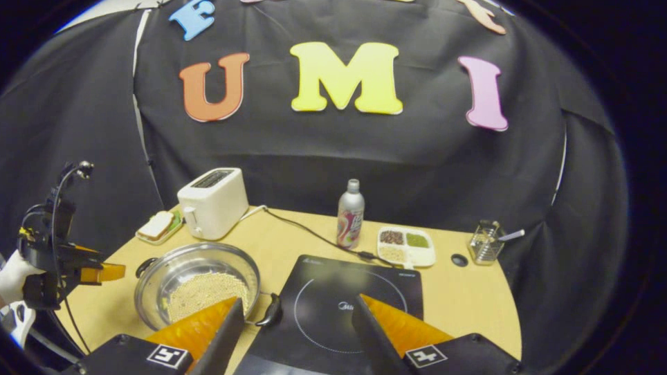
How far is the pot located at (x=176, y=266) from the black induction cooktop located at (x=335, y=321)? Answer in cm. Round it. Number only.
36

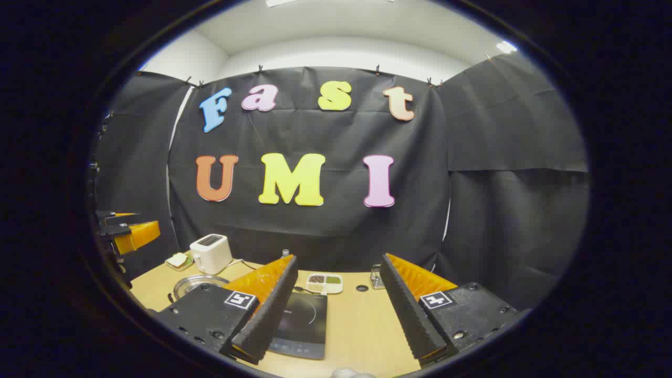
How far is the cooktop located at (x=302, y=320) from the point at (x=256, y=133)? Answer in cm. Round it. Number only.
107

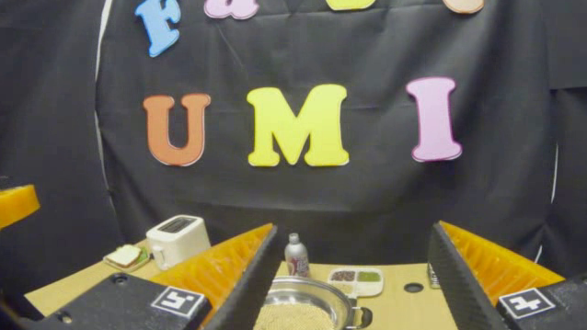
How far is the point at (x=384, y=201) from the point at (x=190, y=130)? Answer in cm. Round it. Number only.
79

